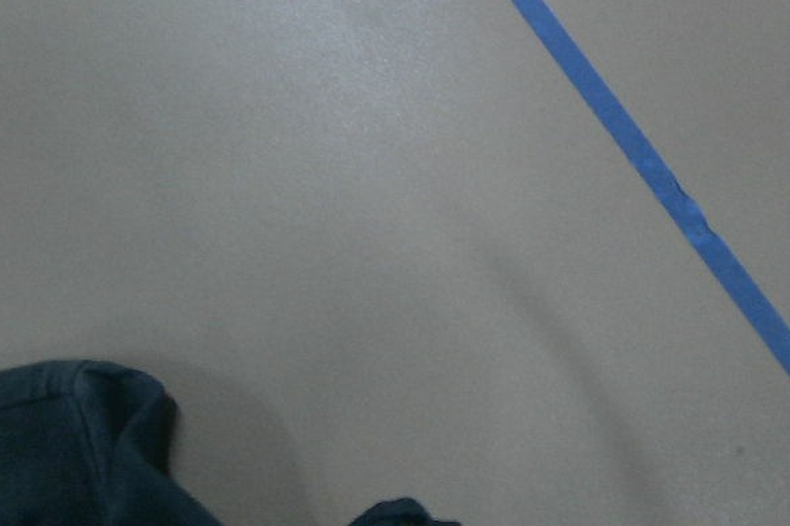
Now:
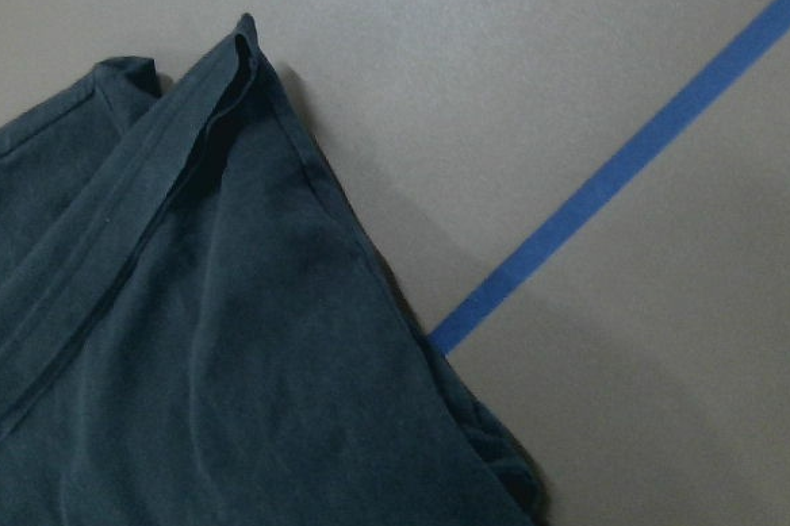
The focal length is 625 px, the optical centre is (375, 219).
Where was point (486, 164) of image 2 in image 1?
out of view
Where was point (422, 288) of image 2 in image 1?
out of view
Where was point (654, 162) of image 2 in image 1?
out of view
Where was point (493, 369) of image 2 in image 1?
out of view
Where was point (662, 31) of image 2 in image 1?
out of view
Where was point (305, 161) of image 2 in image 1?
out of view
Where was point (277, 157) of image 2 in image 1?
out of view
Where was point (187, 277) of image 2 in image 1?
out of view
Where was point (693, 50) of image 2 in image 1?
out of view
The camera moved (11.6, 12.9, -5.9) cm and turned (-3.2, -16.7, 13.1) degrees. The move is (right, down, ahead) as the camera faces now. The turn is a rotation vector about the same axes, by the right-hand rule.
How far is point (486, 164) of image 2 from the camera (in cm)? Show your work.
In image 1: out of view, so can't triangulate
Depth by eye ≈ 22.7 cm
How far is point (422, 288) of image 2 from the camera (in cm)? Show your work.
In image 1: out of view, so can't triangulate
Depth by eye ≈ 23.2 cm
